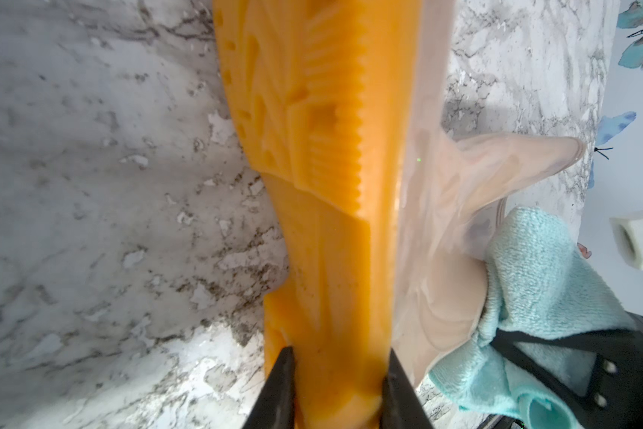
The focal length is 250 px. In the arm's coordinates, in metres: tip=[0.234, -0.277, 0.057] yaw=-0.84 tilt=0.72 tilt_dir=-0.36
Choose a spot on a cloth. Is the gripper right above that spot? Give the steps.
Cloth: pixel (551, 299)
Where the gripper would land: (330, 357)
Gap right in the image ≈ 0.167 m
Gap up in the image ≈ -0.016 m, after correcting for the viewing angle (in raw pixels, the point is above the landing spot)
Image right, in the arm's axes = (cos(yaw), sin(yaw)) = (cos(-0.84), sin(-0.84)) = (0.667, -0.745)
Image up, in the arm's axes = (-sin(yaw), cos(yaw)) = (0.745, 0.667)
Move = gap right × image right + gap up × image up = 0.167 × (0.667, -0.745) + (-0.016) × (0.745, 0.667) = (0.099, -0.135) m
New position = tip + move = (0.234, -0.277) + (0.099, -0.135) = (0.333, -0.412) m
Length of the move = √(0.099² + (-0.135)²) = 0.167 m
Lined up (within 0.02 m)? 0.167 ≥ 0.02, so no
